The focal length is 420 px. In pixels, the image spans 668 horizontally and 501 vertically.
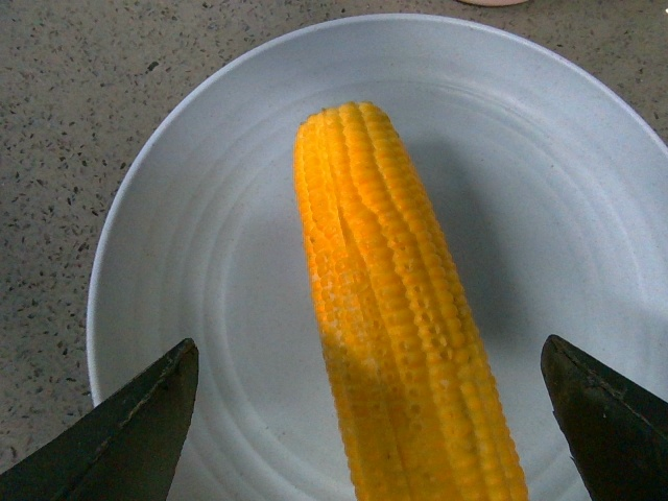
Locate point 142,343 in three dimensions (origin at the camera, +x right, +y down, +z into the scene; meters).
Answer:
(-0.064, 0.030, 0.138)

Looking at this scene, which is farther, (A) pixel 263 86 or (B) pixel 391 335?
(A) pixel 263 86

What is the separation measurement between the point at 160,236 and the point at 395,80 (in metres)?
0.11

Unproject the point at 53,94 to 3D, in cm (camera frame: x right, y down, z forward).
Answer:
(-11.9, -6.8, 17.4)

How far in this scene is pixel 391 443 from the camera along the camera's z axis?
10.7cm

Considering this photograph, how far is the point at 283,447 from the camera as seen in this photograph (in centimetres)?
14.4

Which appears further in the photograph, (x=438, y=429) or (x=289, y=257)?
(x=289, y=257)

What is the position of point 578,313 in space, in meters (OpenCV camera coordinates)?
(0.095, 0.023, 0.161)

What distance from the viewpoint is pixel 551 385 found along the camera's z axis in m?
0.10

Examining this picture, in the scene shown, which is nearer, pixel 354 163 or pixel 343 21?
pixel 354 163

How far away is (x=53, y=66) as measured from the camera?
177 millimetres

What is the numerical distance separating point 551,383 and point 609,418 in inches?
0.77

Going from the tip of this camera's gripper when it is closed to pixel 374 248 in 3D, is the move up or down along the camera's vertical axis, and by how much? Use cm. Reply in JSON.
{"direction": "up", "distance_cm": 2.4}

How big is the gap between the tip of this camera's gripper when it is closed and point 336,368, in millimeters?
21

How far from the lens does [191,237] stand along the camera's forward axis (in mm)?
152

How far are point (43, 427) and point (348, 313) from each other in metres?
0.12

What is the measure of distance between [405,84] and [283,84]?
0.05m

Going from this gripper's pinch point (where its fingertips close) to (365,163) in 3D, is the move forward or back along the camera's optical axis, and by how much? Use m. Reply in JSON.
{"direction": "forward", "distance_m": 0.026}

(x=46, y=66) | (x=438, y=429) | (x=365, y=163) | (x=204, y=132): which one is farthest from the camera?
(x=46, y=66)

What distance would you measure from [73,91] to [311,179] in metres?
0.12

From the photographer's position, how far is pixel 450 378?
107mm

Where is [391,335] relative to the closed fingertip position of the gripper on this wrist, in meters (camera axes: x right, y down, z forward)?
(0.008, -0.001, 0.011)

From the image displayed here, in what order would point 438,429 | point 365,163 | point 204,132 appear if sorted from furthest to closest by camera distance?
1. point 204,132
2. point 365,163
3. point 438,429

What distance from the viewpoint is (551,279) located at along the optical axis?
0.16 m

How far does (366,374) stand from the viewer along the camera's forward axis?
11.1 centimetres

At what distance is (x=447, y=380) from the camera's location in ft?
0.35
